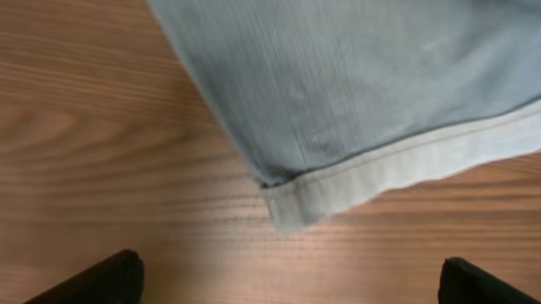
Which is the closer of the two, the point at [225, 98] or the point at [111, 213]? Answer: The point at [225, 98]
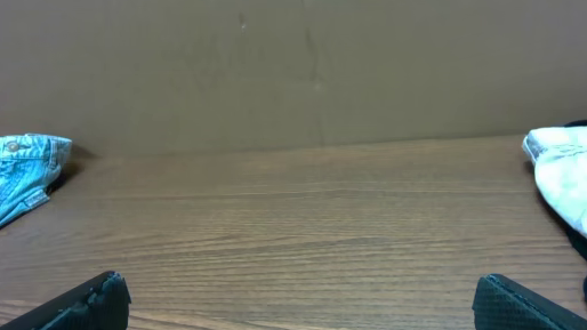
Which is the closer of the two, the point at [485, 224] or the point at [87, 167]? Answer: The point at [485, 224]
